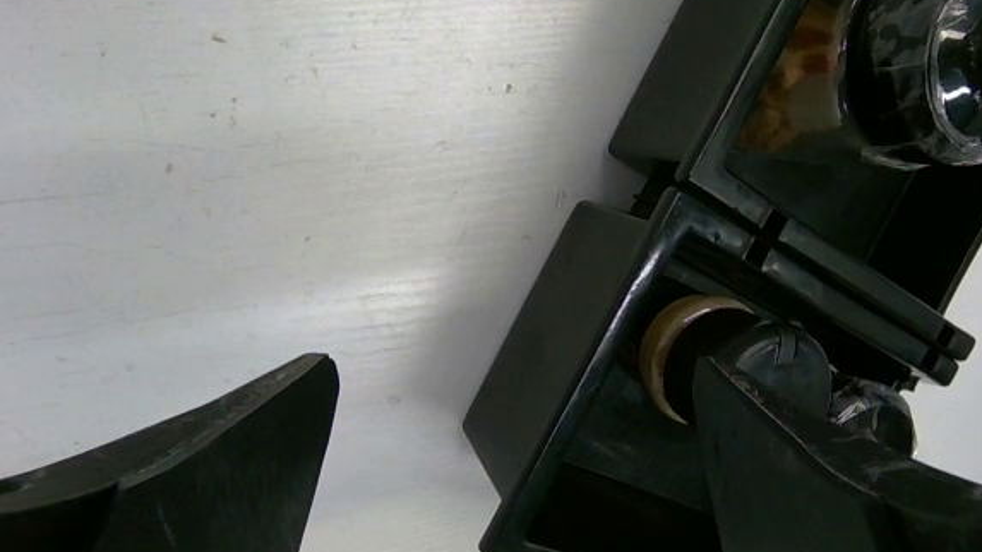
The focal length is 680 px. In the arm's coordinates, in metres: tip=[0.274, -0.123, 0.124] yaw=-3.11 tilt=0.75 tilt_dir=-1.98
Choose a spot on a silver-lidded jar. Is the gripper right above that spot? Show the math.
Silver-lidded jar: at (943, 42)
Spot straight below the gripper: (417, 282)
Offset right in the image ≈ 0.107 m
Offset up in the image ≈ 0.074 m
Image right, in the arm's axes = (cos(yaw), sin(yaw)) = (cos(-3.11), sin(-3.11)) = (-1.000, -0.032)
Image up, in the arm's axes = (-sin(yaw), cos(yaw)) = (0.032, -1.000)
Move = offset right · image right + offset up · image up = 0.107 · (-1.000, -0.032) + 0.074 · (0.032, -1.000) = (-0.105, -0.077) m
Target = tip + move = (0.274, -0.123) + (-0.105, -0.077) = (0.169, -0.200) m
Length of the move = √((-0.105)² + (-0.077)²) = 0.130 m
Lined up (within 0.02 m)? 0.130 ≥ 0.02, so no
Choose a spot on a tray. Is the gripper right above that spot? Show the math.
Tray: at (566, 307)
Spot straight below the gripper: (417, 282)
Offset right in the image ≈ 0.041 m
Offset up in the image ≈ -0.003 m
Image right, in the arm's axes = (cos(yaw), sin(yaw)) = (cos(-3.11), sin(-3.11)) = (-1.000, -0.032)
Image up, in the arm's axes = (-sin(yaw), cos(yaw)) = (0.032, -1.000)
Move = offset right · image right + offset up · image up = 0.041 · (-1.000, -0.032) + (-0.003) · (0.032, -1.000) = (-0.041, 0.002) m
Target = tip + move = (0.274, -0.123) + (-0.041, 0.002) = (0.233, -0.121) m
Length of the move = √((-0.041)² + 0.002²) = 0.041 m
Lined up (within 0.02 m)? 0.041 ≥ 0.02, so no
